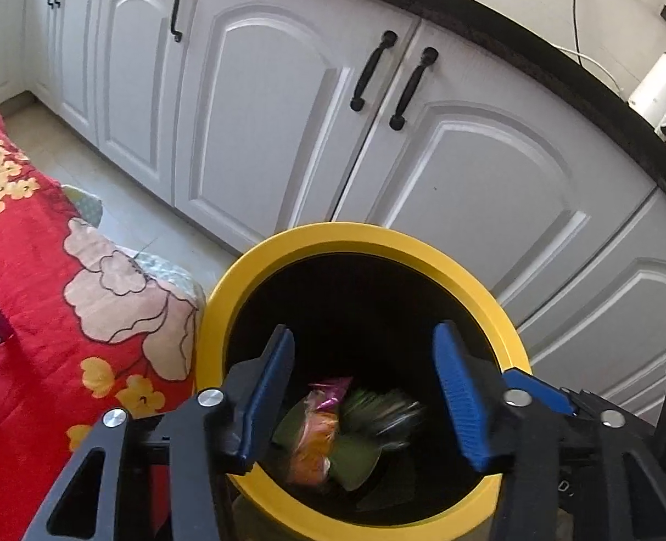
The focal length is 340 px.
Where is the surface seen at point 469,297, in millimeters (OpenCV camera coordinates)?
(130, 27, 304)

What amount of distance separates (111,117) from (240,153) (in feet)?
1.641

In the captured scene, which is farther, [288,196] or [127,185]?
[127,185]

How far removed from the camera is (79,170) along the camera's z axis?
85.1 cm

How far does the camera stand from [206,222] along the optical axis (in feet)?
2.515

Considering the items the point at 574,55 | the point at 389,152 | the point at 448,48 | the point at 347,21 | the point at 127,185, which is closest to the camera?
the point at 448,48

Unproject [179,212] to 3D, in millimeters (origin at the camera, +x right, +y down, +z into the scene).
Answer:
(-431, -156, 869)

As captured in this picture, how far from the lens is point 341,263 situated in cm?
31.3

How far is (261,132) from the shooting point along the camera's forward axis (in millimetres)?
541

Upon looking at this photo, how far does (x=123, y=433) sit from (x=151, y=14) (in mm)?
756

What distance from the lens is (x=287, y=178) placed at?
0.575 metres

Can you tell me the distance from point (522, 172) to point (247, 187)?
488 millimetres

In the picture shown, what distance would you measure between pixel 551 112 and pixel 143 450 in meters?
0.471

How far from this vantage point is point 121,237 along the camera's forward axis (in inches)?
31.26

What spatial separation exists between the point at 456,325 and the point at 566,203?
9.95 inches

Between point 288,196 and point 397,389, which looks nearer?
point 397,389

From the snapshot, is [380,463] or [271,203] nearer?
[380,463]

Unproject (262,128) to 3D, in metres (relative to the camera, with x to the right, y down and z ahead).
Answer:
(-0.123, -0.241, 0.533)

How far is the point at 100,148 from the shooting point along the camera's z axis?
82.5 centimetres

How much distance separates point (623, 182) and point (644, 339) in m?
0.333

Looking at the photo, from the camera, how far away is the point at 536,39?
260 millimetres

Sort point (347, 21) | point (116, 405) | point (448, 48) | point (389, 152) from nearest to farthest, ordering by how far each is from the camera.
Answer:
point (116, 405), point (448, 48), point (347, 21), point (389, 152)

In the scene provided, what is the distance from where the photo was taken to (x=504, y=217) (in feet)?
1.437
